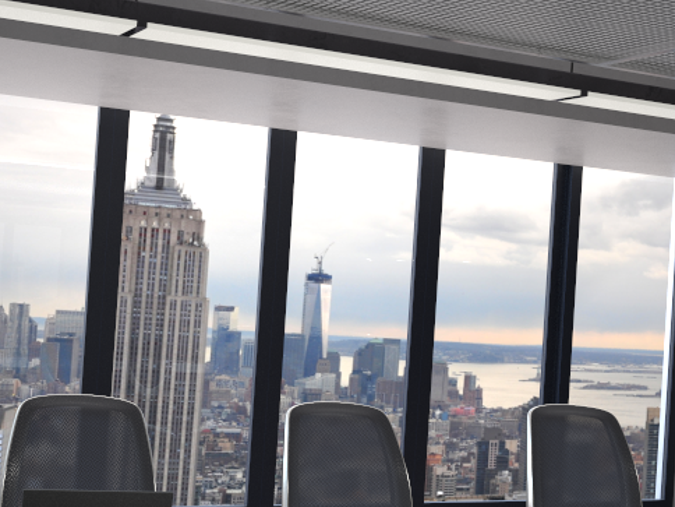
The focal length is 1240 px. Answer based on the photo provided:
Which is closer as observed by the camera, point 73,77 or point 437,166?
point 73,77

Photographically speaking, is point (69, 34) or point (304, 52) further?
point (69, 34)

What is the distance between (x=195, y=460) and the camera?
7762 millimetres

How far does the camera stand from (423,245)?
853cm

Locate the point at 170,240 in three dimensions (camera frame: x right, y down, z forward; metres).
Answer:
(-1.04, -0.08, 7.68)

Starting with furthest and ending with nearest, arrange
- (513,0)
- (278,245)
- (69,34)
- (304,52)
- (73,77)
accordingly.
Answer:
(278,245), (73,77), (69,34), (304,52), (513,0)

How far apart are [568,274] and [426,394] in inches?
56.1

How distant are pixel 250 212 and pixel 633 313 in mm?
3194

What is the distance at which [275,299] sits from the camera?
8.01 m

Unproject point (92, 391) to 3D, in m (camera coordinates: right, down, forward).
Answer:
(-1.48, 0.84, 7.42)

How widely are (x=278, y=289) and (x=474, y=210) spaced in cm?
163

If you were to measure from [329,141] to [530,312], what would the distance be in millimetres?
2008

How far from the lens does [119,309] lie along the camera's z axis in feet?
24.7

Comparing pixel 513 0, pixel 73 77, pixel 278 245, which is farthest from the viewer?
pixel 278 245

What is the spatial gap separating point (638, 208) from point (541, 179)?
0.87 m

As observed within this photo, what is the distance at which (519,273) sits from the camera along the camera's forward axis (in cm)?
894

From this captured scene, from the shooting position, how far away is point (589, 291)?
9.17 m

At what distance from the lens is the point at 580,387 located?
913cm

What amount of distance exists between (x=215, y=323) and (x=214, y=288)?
0.22 metres

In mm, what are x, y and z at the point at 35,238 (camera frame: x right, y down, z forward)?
(-1796, -91, 7265)

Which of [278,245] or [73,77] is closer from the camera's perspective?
[73,77]

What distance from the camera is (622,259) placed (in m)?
9.31

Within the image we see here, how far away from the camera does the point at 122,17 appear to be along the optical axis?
4.39 m
